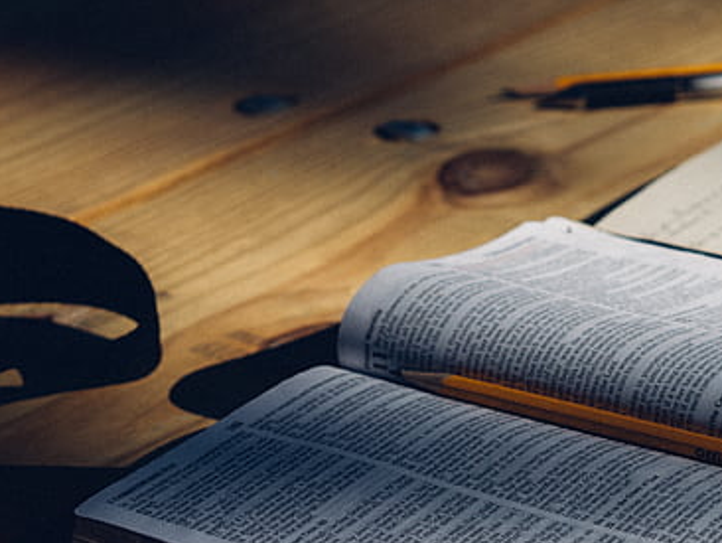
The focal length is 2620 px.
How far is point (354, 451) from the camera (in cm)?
70.6
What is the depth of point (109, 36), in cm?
109.1
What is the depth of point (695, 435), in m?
0.707
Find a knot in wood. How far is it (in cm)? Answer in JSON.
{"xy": [488, 172], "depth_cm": 94.4}
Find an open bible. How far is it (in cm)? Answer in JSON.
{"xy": [600, 512], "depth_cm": 67.0}
